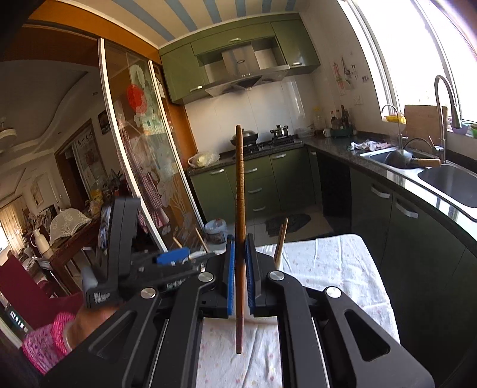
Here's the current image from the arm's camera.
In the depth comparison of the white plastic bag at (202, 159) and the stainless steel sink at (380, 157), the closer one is the stainless steel sink.
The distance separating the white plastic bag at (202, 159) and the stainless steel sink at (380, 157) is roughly 1.657 m.
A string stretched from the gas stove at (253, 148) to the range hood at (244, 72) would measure 0.906 m.
